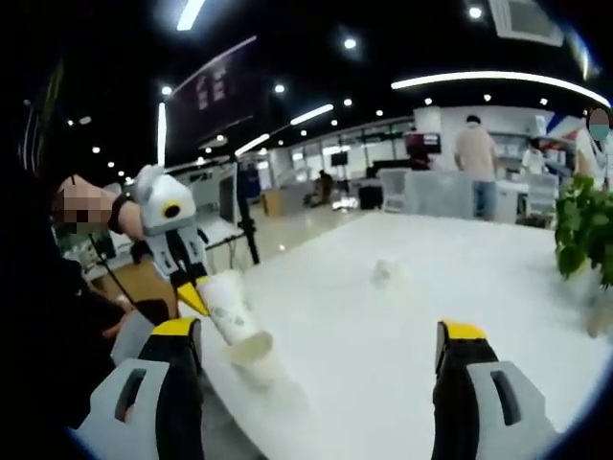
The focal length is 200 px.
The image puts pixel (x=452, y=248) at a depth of 0.62 metres.
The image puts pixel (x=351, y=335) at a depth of 0.36 metres.
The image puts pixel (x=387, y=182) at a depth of 2.19 metres.
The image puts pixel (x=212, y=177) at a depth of 5.96 metres.
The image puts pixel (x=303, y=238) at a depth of 3.69 metres.
